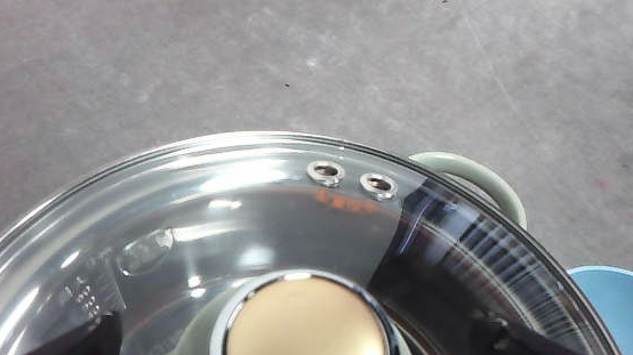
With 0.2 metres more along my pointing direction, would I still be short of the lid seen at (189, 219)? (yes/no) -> No
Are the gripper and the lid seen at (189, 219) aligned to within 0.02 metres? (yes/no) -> No
